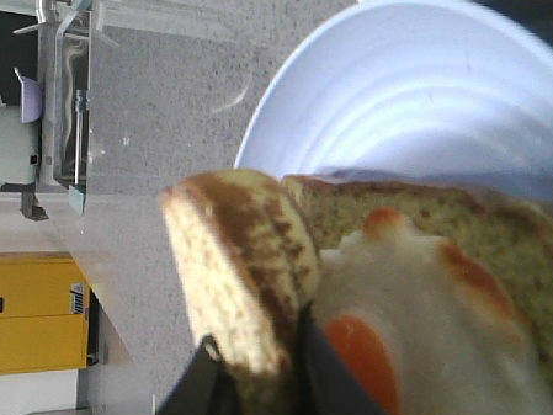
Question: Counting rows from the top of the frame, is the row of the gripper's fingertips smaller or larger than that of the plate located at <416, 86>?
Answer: The row number is larger for the gripper's fingertips.

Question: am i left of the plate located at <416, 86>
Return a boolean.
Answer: True

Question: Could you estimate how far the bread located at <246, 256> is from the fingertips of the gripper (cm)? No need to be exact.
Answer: Approximately 3 cm.

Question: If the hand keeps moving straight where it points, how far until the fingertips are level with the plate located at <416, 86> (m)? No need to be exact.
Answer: I'd say 0.09 m.

